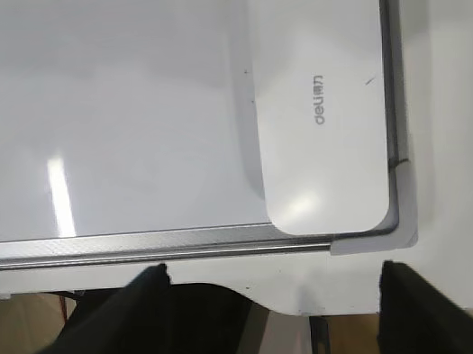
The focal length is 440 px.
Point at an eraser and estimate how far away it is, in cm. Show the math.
Pixel: (325, 135)
Edges: (257, 118), (385, 113)
Span in the image = √((385 − 257)² + (118 − 113)²) = 128 px
True span ≈ 6.1 cm
Depth = focal length × true span / span in the image = 440 × 6.1 / 128 = 21.0 cm
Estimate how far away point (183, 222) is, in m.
0.26
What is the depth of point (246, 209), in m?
0.26
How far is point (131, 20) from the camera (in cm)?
24.9
